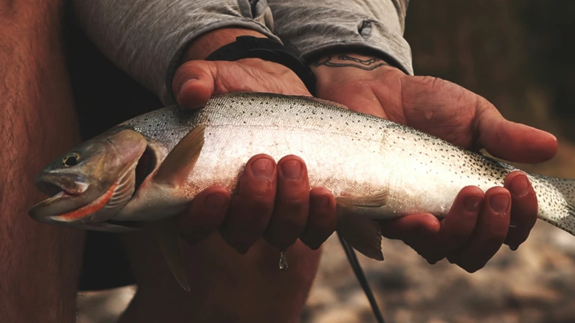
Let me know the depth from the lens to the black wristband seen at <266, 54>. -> Roughly 0.655 m
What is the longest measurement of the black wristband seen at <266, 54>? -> Roughly 0.068 m
